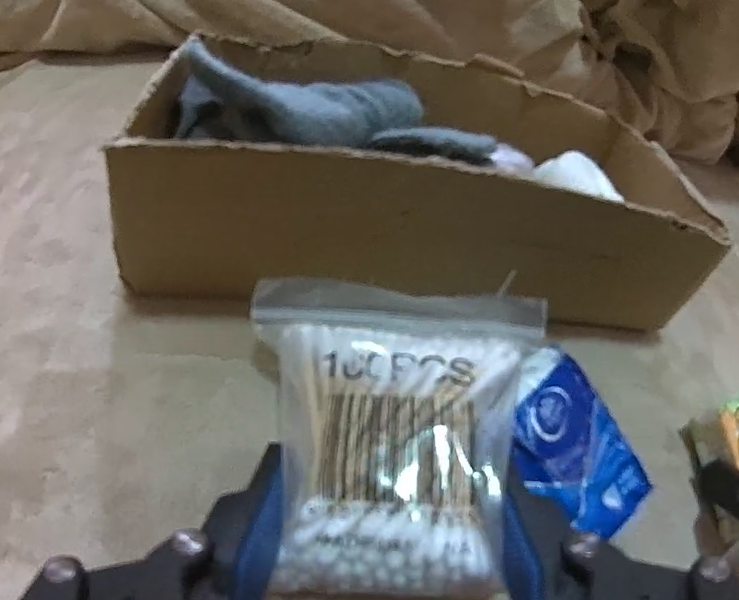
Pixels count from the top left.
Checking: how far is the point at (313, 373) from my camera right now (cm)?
12 centimeters

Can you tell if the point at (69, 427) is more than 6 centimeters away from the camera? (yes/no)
yes

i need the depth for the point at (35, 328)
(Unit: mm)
139 millimeters

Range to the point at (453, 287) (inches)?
7 inches

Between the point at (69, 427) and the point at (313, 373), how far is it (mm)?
85 millimeters

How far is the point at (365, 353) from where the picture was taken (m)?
0.12 meters

